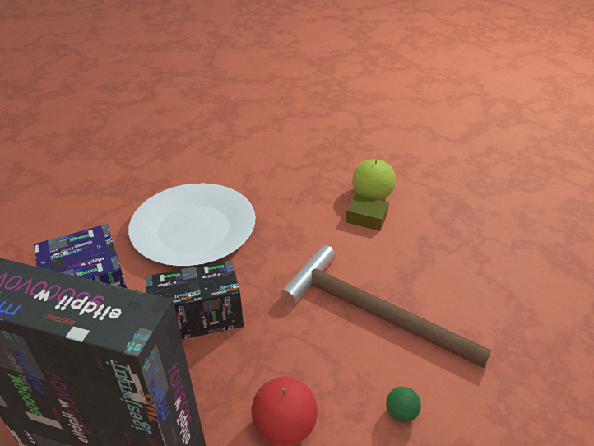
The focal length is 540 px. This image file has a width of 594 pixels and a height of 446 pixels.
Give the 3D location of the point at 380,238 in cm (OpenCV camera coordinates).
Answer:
(13.4, 2.5, 86.8)

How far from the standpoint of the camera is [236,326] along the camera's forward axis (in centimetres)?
72.8

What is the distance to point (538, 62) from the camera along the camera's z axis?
1.36 m

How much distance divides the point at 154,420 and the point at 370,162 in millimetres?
603

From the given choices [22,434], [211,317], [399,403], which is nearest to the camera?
[22,434]

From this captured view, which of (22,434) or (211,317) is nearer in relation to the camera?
(22,434)

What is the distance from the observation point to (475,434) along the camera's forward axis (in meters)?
0.62

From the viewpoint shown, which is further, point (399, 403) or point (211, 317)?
point (211, 317)

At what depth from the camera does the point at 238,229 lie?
869mm

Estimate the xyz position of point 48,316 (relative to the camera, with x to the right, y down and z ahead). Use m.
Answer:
(-0.180, 0.068, 0.388)

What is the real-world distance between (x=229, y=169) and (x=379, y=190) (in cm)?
29.4

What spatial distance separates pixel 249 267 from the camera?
819 millimetres

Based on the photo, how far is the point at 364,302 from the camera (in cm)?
73.9

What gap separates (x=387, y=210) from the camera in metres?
0.91

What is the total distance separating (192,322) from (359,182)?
0.37m

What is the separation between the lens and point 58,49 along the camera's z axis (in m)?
1.43

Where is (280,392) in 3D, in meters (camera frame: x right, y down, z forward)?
(-0.017, 0.184, 0.582)

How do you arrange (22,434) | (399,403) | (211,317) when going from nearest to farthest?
(22,434) → (399,403) → (211,317)

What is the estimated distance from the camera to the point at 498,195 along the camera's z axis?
3.124 feet

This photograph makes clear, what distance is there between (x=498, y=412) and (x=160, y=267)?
0.50m

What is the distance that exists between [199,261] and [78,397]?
38.0 cm

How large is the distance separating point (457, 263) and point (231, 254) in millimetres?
347
